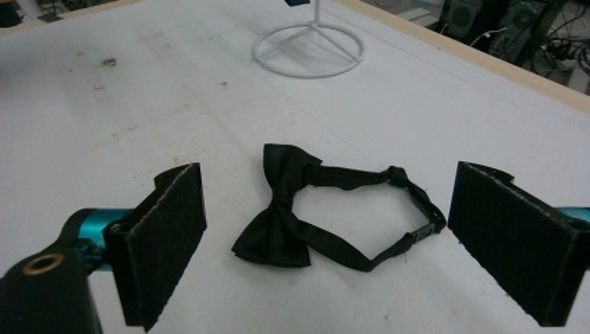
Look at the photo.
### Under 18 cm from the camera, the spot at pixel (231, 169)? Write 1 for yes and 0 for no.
0

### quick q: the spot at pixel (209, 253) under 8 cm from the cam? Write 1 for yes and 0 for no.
0

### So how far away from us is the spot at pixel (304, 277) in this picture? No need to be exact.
roughly 18 cm

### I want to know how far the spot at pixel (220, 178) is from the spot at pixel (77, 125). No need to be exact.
roughly 16 cm

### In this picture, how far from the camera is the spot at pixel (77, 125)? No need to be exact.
roughly 29 cm

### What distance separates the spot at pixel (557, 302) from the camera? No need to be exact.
roughly 6 cm

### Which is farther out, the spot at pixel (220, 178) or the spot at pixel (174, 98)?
the spot at pixel (174, 98)

